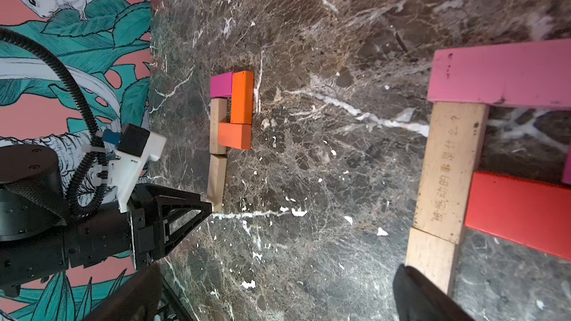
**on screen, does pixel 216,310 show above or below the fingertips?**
below

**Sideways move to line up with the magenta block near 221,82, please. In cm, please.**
7.8 cm to the left

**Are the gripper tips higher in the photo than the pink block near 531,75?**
no

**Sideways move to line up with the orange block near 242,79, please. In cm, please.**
4.2 cm to the left

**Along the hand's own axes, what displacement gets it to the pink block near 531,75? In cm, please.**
12.3 cm to the right, then 6.1 cm up, then 5.7 cm forward

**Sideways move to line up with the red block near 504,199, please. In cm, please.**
11.7 cm to the right

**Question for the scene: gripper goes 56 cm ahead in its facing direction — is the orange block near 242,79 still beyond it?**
no

